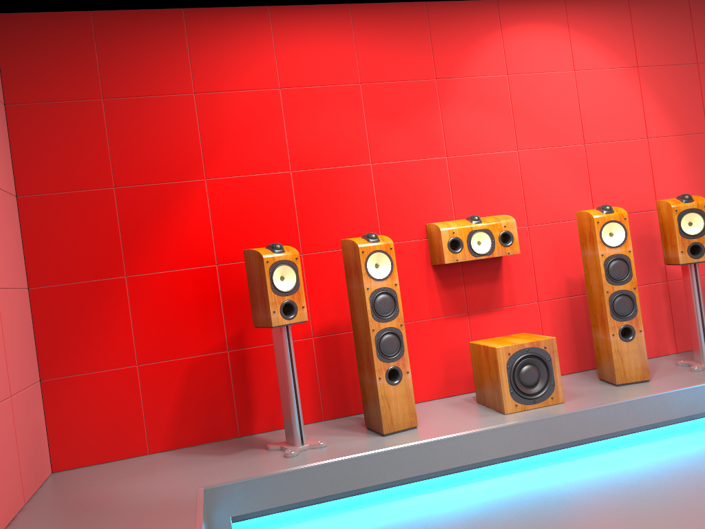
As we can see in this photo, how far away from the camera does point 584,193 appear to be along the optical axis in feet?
13.4

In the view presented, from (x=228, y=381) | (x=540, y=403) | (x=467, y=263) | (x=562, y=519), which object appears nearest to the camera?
(x=562, y=519)

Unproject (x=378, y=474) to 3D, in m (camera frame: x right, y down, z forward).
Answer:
(0.12, 0.99, 2.88)

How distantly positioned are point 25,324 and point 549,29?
366cm

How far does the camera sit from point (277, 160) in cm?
362

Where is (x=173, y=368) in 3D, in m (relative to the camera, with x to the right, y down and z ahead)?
(-1.01, 0.59, 3.44)

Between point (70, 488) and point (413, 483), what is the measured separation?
169 cm

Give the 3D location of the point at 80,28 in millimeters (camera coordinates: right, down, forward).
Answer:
(-1512, -1313, 3399)

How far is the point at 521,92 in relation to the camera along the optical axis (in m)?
4.01

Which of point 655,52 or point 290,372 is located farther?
point 655,52

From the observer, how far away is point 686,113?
4.31 m

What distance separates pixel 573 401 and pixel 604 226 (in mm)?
1014

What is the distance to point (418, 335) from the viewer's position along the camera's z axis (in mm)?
3787

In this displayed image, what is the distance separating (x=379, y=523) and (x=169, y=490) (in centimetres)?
95

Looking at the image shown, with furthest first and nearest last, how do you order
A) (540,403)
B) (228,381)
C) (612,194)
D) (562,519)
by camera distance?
(612,194) → (228,381) → (540,403) → (562,519)

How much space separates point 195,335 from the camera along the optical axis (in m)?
3.48

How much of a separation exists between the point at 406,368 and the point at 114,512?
4.97 ft

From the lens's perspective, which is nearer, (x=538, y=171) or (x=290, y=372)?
(x=290, y=372)

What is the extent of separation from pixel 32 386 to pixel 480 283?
2.63m

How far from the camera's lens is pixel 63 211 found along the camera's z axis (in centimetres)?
334

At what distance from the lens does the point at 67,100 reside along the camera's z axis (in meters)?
3.37

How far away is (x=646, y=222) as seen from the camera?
420 centimetres

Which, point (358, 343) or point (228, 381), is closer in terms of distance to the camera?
point (358, 343)
